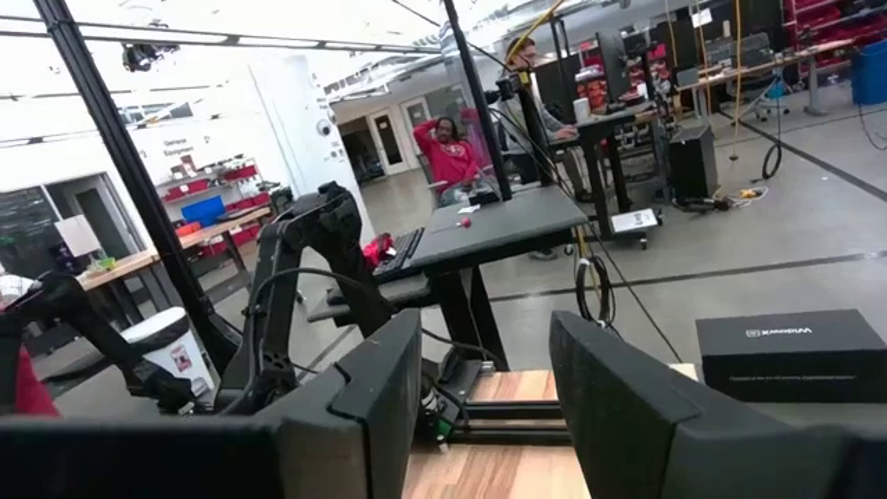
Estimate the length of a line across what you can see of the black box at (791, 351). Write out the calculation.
Physical span ≈ 32.6 cm
Edges: (791, 313), (791, 401)
Apparent span = 401 − 313 = 88 px
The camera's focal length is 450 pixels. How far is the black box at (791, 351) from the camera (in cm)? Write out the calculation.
Depth = focal length × physical span ÷ apparent span = 450 × 32.6 ÷ 88 = 166.7 cm
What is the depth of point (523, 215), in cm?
125.8
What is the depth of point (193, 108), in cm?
447.2
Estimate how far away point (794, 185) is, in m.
3.387
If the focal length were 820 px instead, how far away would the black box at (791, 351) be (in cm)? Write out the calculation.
Depth = focal length × physical span ÷ apparent span = 820 × 32.6 ÷ 88 = 303.8 cm
